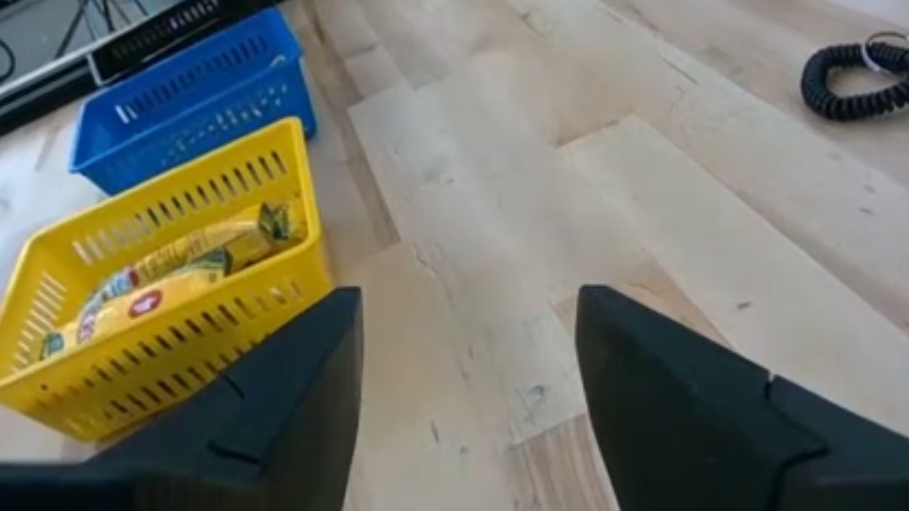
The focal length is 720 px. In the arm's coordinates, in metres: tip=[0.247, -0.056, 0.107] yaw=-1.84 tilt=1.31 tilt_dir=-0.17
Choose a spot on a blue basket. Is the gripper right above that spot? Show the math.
Blue basket: at (218, 102)
Going straight down, the gripper lands: below the picture
Offset right in the picture ≈ -0.160 m
Offset up in the picture ≈ 0.292 m
Picture right, in the arm's axes = (cos(yaw), sin(yaw)) = (cos(-1.84), sin(-1.84)) = (-0.266, -0.964)
Picture up, in the arm's axes = (-sin(yaw), cos(yaw)) = (0.964, -0.266)
Move = offset right × picture right + offset up × picture up = -0.160 × (-0.266, -0.964) + 0.292 × (0.964, -0.266) = (0.324, 0.077) m
New position = tip + move = (0.247, -0.056) + (0.324, 0.077) = (0.571, 0.021) m
Distance to move = √(0.324² + 0.077²) = 0.333 m
Lined up (within 0.02 m)? 0.333 ≥ 0.02, so no
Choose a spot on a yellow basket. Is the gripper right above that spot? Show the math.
Yellow basket: at (106, 382)
Going straight down, the gripper lands: below the picture
Offset right in the picture ≈ -0.180 m
Offset up in the picture ≈ 0.110 m
Picture right, in the arm's axes = (cos(yaw), sin(yaw)) = (cos(-1.84), sin(-1.84)) = (-0.266, -0.964)
Picture up, in the arm's axes = (-sin(yaw), cos(yaw)) = (0.964, -0.266)
Move = offset right × picture right + offset up × picture up = -0.180 × (-0.266, -0.964) + 0.110 × (0.964, -0.266) = (0.154, 0.144) m
New position = tip + move = (0.247, -0.056) + (0.154, 0.144) = (0.401, 0.088) m
Distance to move = √(0.154² + 0.144²) = 0.211 m
Lined up (within 0.02 m)? 0.211 ≥ 0.02, so no
